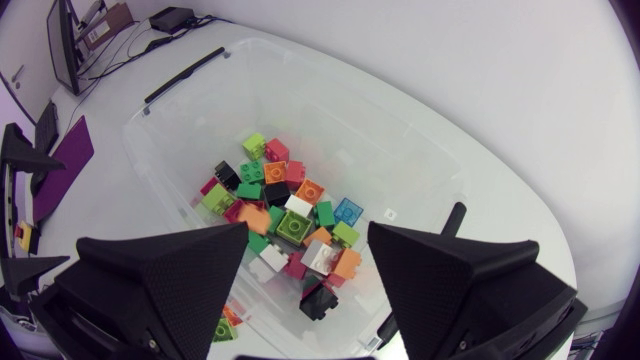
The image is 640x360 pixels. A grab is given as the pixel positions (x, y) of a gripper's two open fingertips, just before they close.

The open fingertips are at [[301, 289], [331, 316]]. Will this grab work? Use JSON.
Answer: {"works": true}

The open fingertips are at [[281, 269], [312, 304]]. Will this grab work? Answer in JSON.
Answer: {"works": false, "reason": "finger_hits_object"}

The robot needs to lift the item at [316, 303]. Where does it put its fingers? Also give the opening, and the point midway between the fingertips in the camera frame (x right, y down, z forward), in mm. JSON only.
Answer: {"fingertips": [[301, 284], [334, 316]], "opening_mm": 49, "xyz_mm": [7, 132, 200]}

